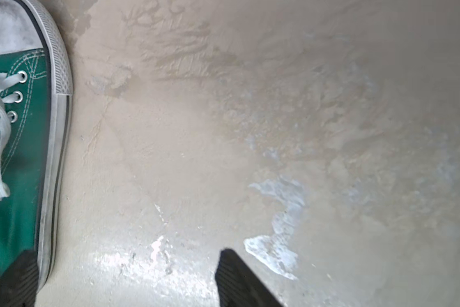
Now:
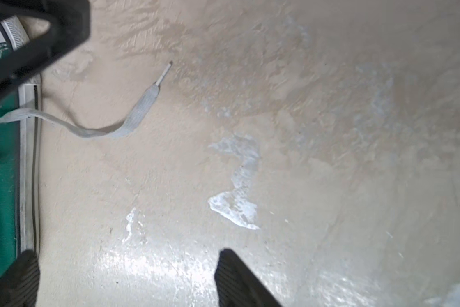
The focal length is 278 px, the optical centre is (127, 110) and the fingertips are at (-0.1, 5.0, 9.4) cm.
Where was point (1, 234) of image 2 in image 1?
[20, 245]
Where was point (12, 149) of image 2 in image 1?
[38, 159]
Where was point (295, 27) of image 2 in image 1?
[359, 75]
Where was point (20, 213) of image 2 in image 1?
[40, 226]
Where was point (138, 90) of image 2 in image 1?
[177, 116]
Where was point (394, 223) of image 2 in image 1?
[450, 298]
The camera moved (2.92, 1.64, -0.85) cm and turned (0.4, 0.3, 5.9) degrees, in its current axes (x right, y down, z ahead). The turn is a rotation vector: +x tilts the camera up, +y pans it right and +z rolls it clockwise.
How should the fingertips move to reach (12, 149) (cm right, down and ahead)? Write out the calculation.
Match in image 1: (38, 159)
Lens distortion: small
Corrected for the turn = (38, 159) rotated by (-0.4, -0.3, -5.9) degrees = (42, 170)
Disparity in x = 42 - 12 = 30 px
Pixels from centre = 42 - 127 = -85 px
Depth = (focal length * move right - pixels from centre * move ahead) / disparity = (278 * 2.92 - (-85) * (-0.85)) / 30 = (811.76 - 72.25) / 30 = 739.51 / 30 = 24.7 cm
Right of the camera ~ -10.2 cm
Down from the camera ~ 3.2 cm
From the fingertips = (right, down, depth) - fingertips = (-10.2, 3.2, 24.7) - (-0.1, 5.0, 9.4) = (-10.1, -1.8, 15.3) cm
Between the fingers? no
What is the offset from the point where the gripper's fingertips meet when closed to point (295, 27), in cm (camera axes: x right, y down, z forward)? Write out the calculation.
Match in image 1: (359, 75)
Lens distortion: small
Corrected for the turn = (359, 75) rotated by (-0.4, -0.3, -5.9) degrees = (352, 54)
Disparity in x = 352 - 295 = 57 px
Pixels from centre = 352 - 127 = 225 px
Depth = (focal length * move right - pixels from centre * move ahead) / disparity = (278 * 2.92 - 225 * (-0.85)) / 57 = (811.76 - (-191.25)) / 57 = 1003.01 / 57 = 17.6 cm
Right of the camera ~ 10.7 cm
Down from the camera ~ -4.9 cm
From the fingertips = (right, down, depth) - fingertips = (10.7, -4.9, 17.6) - (-0.1, 5.0, 9.4) = (10.8, -9.9, 8.2) cm
Between the fingers? no
